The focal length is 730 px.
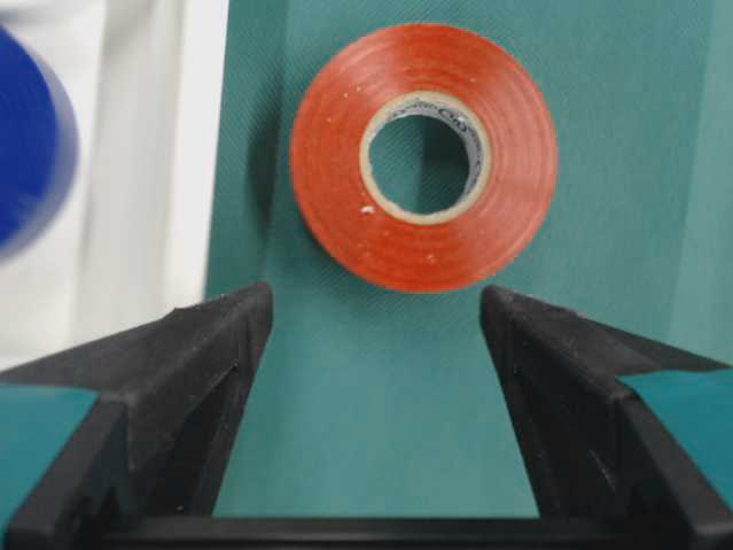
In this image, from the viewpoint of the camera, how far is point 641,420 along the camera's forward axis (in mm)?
90

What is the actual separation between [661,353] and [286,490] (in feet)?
0.44

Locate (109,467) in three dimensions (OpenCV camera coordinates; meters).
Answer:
(-0.031, 0.024, 0.089)

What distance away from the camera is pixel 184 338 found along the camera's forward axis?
0.393ft

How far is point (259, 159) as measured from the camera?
8.48 inches

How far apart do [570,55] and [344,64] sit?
7.3cm

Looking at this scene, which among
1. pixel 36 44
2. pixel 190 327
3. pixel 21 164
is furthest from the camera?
pixel 36 44

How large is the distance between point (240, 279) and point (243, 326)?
73 millimetres

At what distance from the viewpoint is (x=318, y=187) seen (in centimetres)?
19.8

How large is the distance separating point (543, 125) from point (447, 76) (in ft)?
0.10

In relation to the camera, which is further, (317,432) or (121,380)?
(317,432)

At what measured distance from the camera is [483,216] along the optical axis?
0.20 meters

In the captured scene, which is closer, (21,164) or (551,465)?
(551,465)

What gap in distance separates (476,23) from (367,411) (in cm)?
12.1

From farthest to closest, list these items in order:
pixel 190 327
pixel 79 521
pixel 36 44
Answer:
1. pixel 36 44
2. pixel 190 327
3. pixel 79 521

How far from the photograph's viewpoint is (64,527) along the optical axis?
0.08m

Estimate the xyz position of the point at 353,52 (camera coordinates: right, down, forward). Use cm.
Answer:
(-0.3, -6.1, 19.9)

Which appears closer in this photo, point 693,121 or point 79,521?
point 79,521

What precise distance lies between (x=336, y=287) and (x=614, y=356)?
0.383 feet

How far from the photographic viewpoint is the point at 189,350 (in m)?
0.11

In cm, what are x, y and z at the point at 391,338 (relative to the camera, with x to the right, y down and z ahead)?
(0.8, 1.9, 21.8)

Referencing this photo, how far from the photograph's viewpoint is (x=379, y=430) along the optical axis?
0.22 m

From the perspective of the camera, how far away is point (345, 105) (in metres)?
0.20
